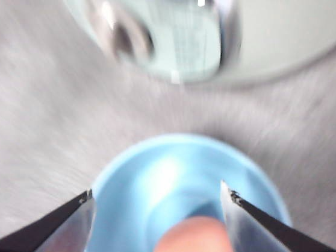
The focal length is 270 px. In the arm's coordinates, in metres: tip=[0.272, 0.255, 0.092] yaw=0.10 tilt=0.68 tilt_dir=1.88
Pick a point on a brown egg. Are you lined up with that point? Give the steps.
Brown egg: at (193, 251)
Going straight down, the gripper lands at: (173, 206)
Offset right in the picture ≈ 0.015 m
Offset up in the picture ≈ -0.029 m
Picture right, in the arm's axes = (cos(yaw), sin(yaw)) = (cos(0.10), sin(0.10)) = (0.995, 0.100)
Picture up, in the arm's axes = (-sin(yaw), cos(yaw)) = (-0.100, 0.995)
Move = offset right × picture right + offset up × picture up = 0.015 × (0.995, 0.100) + (-0.029) × (-0.100, 0.995) = (0.018, -0.027) m
Target = tip + move = (0.272, 0.255) + (0.018, -0.027) = (0.290, 0.228) m
Distance to move = √(0.018² + (-0.027)²) = 0.032 m
Lined up (within 0.02 m)? 0.032 ≥ 0.02, so no
